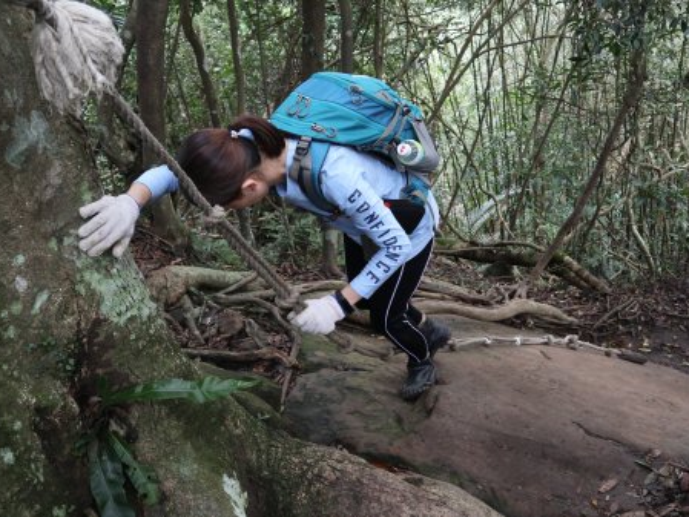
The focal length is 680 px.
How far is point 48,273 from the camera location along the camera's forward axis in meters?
1.86

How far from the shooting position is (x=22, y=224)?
1.83 metres

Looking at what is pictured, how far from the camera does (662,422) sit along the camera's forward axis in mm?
3268

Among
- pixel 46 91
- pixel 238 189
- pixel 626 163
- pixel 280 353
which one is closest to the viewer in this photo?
pixel 46 91

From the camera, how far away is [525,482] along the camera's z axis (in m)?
2.84

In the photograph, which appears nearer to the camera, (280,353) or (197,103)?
(280,353)

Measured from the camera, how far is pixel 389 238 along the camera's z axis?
2.47m

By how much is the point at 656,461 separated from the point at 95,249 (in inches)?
96.2

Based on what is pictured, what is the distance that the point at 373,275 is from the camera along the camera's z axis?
2.51 m

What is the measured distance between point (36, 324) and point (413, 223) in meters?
1.58

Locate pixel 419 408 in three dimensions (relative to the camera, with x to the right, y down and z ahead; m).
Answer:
(0.36, 0.72, 3.27)

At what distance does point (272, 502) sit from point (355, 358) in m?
1.55

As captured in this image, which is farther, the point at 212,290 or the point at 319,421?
the point at 212,290

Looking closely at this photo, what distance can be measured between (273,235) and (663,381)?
426 centimetres

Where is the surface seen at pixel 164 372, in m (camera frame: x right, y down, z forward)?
(-0.55, 0.35, 2.09)

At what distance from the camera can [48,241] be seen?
1879 millimetres

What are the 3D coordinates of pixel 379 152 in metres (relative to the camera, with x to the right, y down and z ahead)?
(0.14, -0.41, 2.66)

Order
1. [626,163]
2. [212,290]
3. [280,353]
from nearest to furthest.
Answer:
[280,353] < [212,290] < [626,163]

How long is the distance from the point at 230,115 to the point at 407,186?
241 inches

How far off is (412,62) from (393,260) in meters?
4.85

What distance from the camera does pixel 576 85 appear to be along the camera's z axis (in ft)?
21.9

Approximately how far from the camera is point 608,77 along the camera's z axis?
8.07 meters

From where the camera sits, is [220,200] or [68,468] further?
[220,200]
